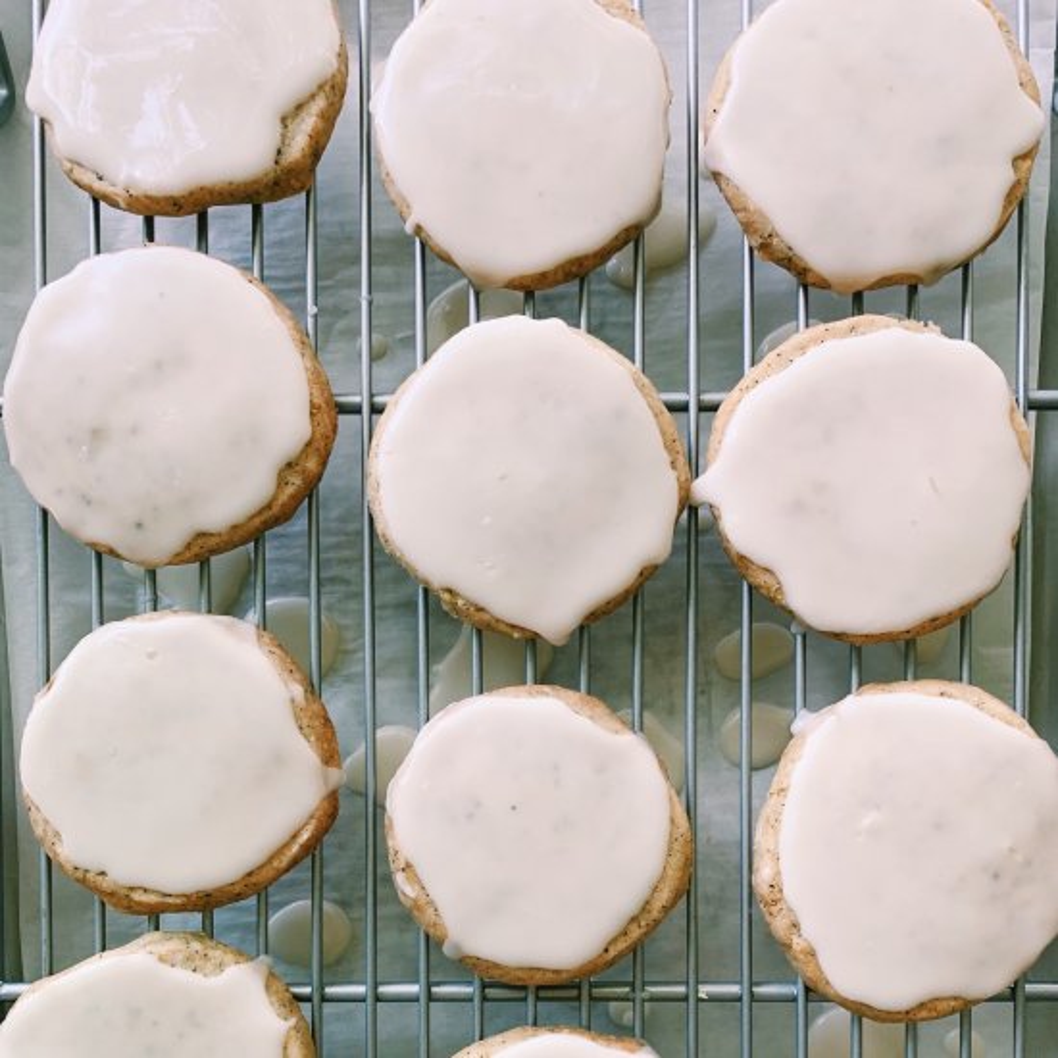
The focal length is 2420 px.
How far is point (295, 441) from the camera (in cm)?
48.7
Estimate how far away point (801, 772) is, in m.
0.484
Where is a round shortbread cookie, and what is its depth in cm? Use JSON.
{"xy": [870, 478], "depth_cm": 48.4}
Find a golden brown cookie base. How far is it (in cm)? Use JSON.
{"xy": [776, 876], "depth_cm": 48.3}
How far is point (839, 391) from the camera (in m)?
0.483
